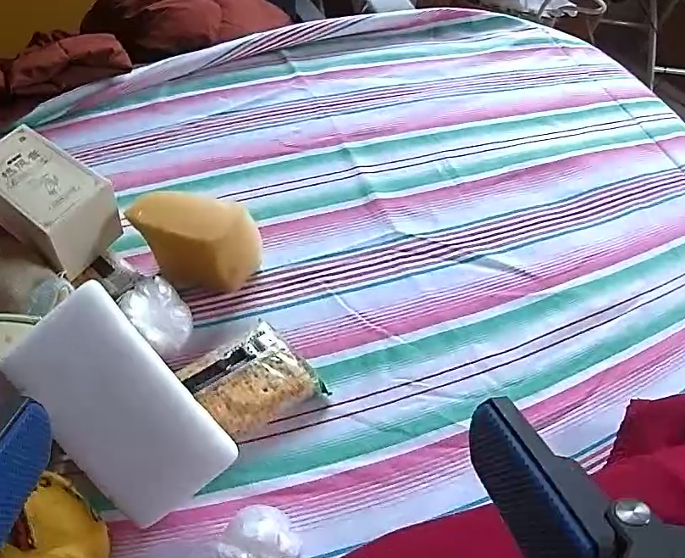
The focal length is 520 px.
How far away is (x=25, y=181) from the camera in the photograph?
26.8 cm

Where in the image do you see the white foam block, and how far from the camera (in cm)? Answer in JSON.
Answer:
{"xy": [118, 401], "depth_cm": 19.3}

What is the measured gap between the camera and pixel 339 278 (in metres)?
0.33

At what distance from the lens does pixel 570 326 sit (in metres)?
0.32

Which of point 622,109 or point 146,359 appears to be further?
point 622,109

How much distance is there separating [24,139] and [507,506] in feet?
1.11

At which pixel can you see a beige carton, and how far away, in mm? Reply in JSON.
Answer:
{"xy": [41, 197], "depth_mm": 263}

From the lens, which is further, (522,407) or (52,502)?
(522,407)

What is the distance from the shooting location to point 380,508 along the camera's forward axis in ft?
0.80

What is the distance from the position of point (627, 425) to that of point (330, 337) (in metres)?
0.18

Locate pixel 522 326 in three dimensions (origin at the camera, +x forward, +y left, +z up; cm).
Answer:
(31.7, -11.5, -3.1)

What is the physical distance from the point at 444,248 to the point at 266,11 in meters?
0.51

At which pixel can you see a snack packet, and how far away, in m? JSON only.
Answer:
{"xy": [254, 382], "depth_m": 0.262}

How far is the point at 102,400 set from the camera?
0.19 metres

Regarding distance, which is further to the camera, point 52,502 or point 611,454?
point 611,454

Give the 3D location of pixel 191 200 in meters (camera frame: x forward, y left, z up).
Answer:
(0.294, 0.088, 0.046)

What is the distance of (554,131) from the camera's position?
45.0cm

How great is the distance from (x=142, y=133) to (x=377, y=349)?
27.9cm

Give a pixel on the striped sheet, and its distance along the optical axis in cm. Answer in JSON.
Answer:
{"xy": [439, 181], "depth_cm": 39.6}

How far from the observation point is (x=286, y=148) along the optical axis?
0.41 m

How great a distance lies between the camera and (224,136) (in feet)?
1.37
